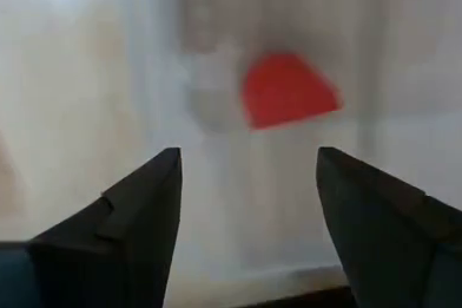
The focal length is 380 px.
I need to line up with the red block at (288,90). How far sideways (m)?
right by 0.03m
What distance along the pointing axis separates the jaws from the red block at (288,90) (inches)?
3in
